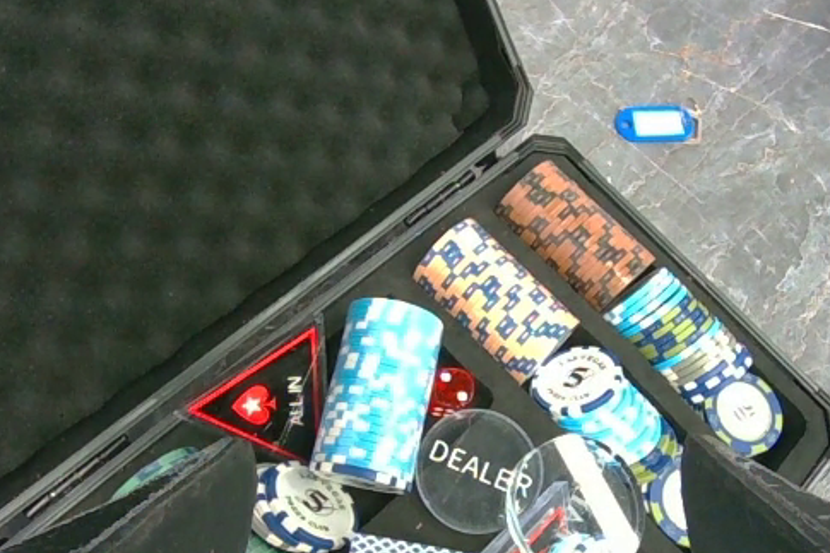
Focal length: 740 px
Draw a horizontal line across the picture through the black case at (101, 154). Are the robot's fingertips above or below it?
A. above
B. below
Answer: B
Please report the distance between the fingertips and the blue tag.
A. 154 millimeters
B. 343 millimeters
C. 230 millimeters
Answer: B
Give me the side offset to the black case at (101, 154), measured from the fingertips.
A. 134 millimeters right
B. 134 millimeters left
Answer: B
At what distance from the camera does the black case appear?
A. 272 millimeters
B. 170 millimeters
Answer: A
